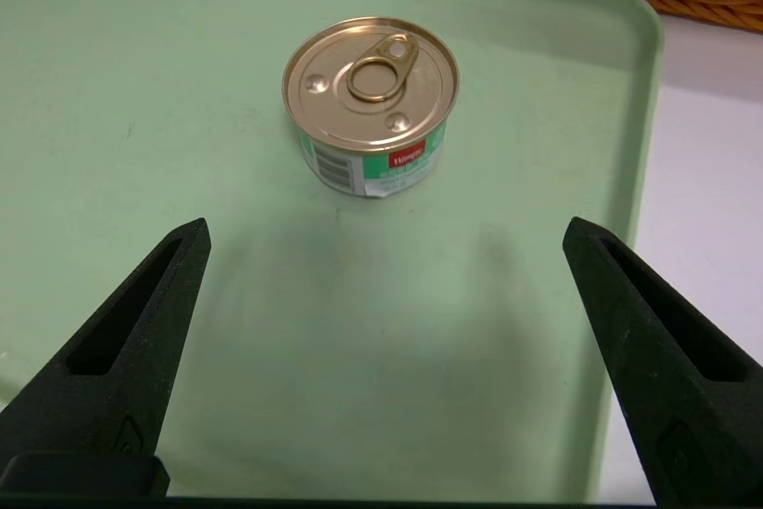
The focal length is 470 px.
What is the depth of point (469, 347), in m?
0.17
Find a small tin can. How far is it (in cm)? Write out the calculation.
Pixel: (371, 75)
Edges: (283, 80), (445, 127)
Apparent size = sqrt((445 - 283)**2 + (127 - 80)**2) = 169 px
Real size ~ 6.5 cm
Distance from the camera = focal length * real size / apparent size = 470 * 6.5 / 169 = 18.1 cm
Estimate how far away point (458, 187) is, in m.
0.20
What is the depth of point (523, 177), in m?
0.20
